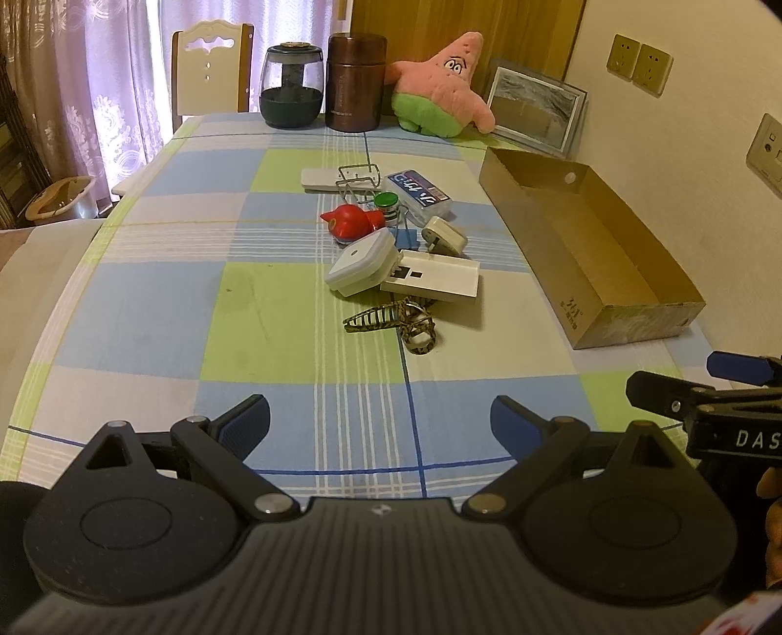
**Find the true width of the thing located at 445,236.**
5.2 centimetres

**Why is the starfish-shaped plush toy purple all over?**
It isn't purple; it is pink with a green lower part.

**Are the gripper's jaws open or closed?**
The gripper is open.

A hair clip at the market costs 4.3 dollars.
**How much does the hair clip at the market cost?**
It costs 4.3 dollars.

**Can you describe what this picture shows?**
A gripper faces a table with a checked cloth, holding a pile of small items, an open box, a pink plush toy and some containers.

